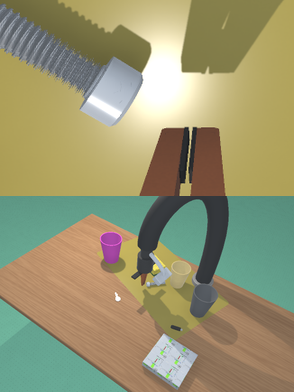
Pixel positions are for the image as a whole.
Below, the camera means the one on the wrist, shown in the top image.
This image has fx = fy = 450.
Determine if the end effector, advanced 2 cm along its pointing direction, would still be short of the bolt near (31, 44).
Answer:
no
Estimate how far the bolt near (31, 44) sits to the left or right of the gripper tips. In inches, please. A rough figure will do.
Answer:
left by 2
